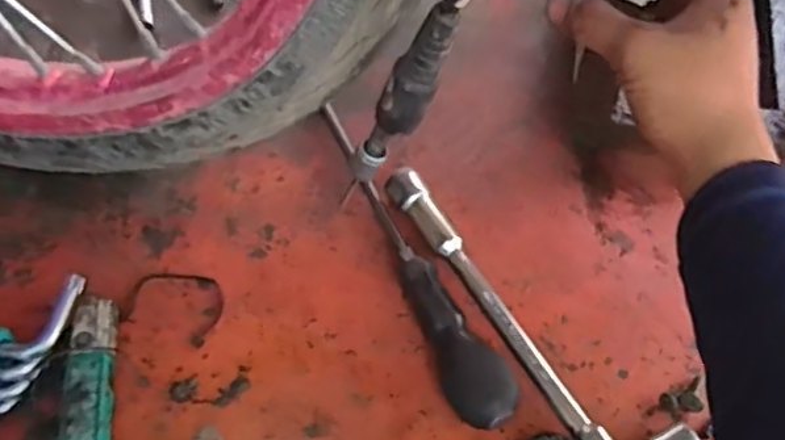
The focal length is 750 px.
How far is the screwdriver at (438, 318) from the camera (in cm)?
44.1
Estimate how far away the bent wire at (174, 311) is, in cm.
43.2
